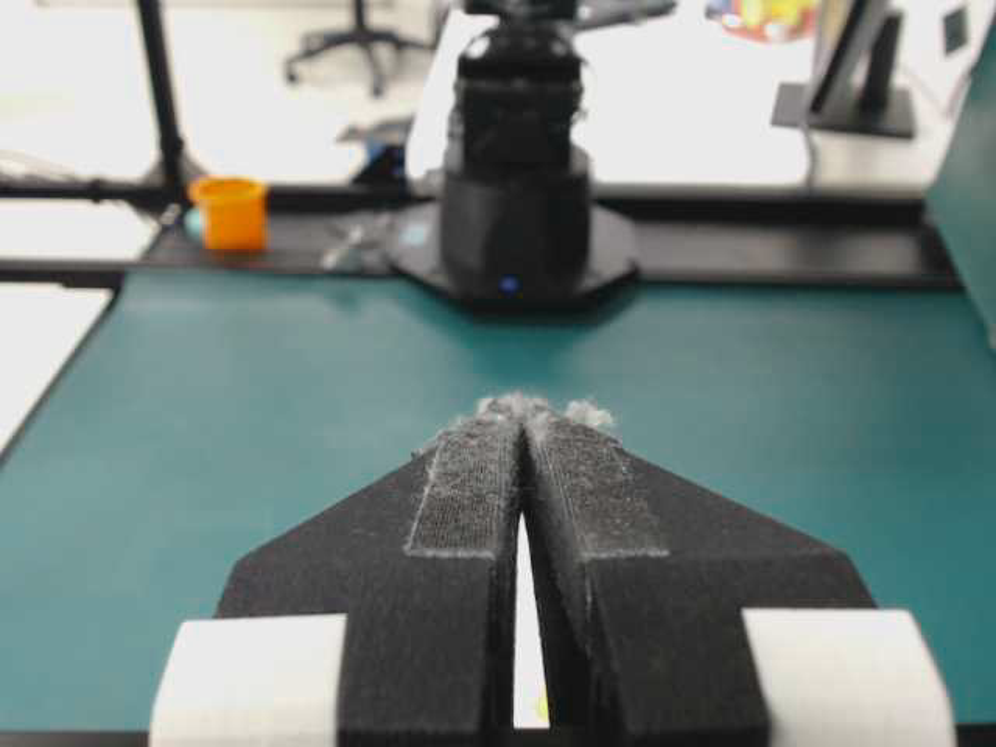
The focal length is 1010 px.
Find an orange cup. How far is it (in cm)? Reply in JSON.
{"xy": [234, 203], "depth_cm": 79.3}
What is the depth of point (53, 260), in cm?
76.9
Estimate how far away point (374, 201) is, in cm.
90.9
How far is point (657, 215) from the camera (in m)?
0.921
